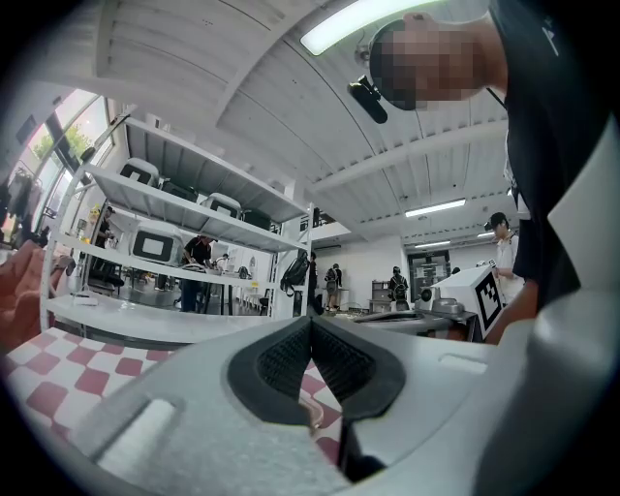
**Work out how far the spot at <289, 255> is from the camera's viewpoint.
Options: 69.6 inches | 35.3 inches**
69.6 inches

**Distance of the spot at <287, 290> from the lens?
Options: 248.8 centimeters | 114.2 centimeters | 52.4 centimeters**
114.2 centimeters

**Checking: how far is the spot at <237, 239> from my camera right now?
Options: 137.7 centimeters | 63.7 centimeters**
137.7 centimeters

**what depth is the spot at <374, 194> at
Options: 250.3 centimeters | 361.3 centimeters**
250.3 centimeters

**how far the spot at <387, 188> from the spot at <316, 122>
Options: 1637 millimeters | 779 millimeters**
1637 millimeters

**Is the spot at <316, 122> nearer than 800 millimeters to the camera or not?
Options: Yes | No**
No

